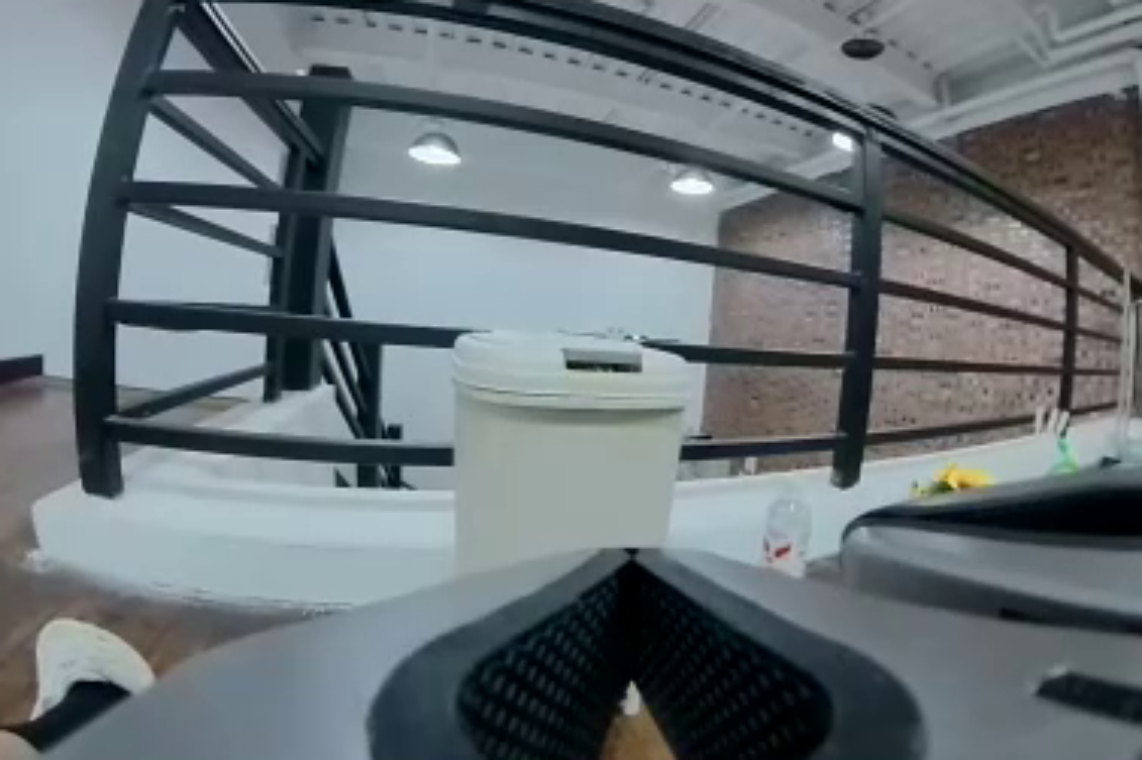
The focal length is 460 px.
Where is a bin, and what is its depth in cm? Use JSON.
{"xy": [567, 455], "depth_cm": 35.3}
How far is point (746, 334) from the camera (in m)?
4.98
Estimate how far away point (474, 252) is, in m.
4.21
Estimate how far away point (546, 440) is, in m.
0.35
